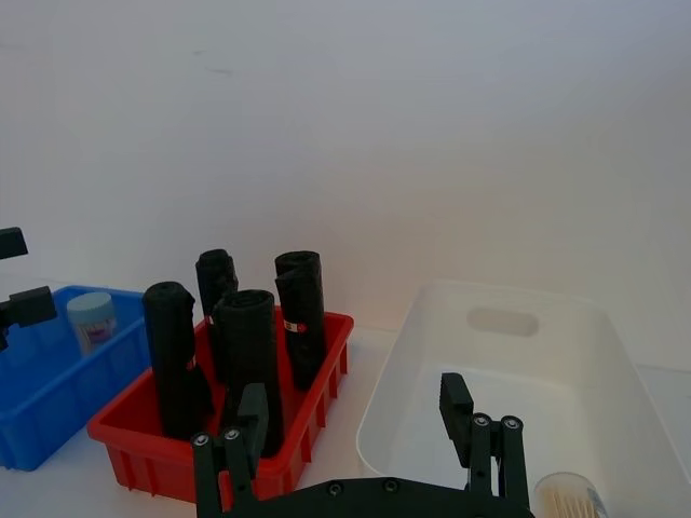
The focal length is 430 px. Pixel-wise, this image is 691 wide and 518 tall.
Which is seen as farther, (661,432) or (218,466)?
(661,432)

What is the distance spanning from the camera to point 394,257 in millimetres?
573

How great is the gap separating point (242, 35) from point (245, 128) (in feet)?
0.366

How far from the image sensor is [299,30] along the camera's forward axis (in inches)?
19.58

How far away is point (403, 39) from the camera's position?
0.471 metres

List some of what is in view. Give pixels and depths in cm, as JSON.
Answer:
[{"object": "tub", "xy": [92, 319], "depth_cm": 51.6}]

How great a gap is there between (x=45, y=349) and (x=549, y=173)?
0.670 metres

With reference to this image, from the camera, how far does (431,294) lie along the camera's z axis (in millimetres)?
496

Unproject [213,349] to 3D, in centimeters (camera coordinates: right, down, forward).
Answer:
(-15.0, 10.3, 48.8)

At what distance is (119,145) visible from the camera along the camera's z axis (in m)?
0.623

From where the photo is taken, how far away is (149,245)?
681 mm

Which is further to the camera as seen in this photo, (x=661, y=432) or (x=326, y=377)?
(x=326, y=377)

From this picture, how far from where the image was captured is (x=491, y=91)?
0.465 meters

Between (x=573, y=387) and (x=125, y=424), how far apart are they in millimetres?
457

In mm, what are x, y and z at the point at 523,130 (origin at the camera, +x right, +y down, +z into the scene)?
(199, -144, 471)

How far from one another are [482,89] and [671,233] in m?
0.265

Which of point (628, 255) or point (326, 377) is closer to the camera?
point (326, 377)

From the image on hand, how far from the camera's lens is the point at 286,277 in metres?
0.425
